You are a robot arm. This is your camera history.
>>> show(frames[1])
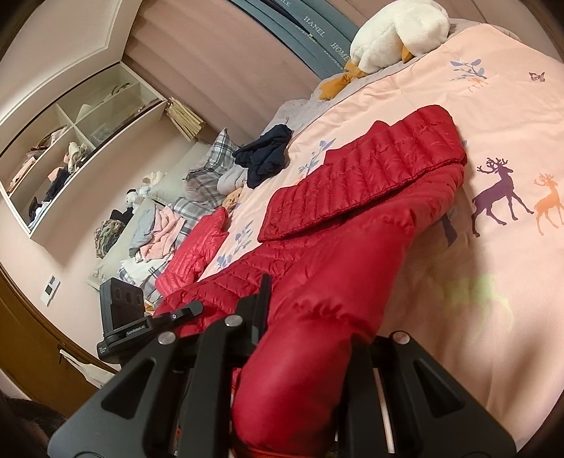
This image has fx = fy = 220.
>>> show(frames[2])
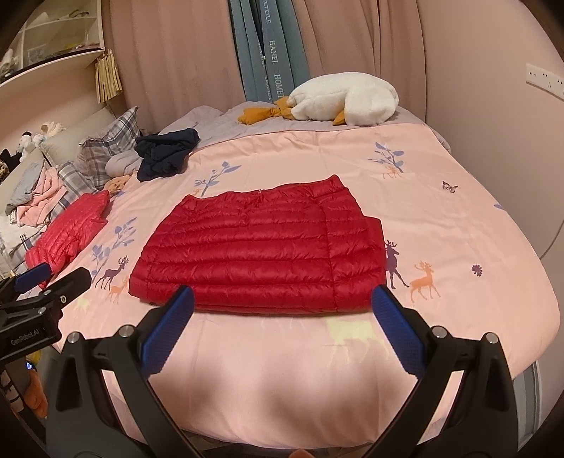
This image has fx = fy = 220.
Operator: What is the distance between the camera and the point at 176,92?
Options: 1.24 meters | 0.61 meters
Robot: 1.24 meters
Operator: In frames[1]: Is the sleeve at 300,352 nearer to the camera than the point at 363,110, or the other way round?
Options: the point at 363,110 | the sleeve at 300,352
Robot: the sleeve at 300,352
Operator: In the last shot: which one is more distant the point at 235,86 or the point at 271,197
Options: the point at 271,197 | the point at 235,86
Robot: the point at 235,86
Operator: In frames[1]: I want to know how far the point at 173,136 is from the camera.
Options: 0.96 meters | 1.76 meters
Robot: 1.76 meters
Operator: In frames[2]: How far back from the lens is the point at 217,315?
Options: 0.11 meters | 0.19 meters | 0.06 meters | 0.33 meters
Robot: 0.33 meters
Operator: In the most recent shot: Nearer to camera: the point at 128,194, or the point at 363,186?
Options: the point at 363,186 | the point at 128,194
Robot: the point at 363,186
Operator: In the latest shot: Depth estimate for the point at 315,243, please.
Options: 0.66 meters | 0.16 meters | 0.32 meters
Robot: 0.32 meters
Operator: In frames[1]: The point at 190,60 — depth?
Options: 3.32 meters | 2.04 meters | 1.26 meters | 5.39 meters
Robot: 1.26 meters
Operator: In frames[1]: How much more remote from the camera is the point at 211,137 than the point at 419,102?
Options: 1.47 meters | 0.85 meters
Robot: 1.47 meters
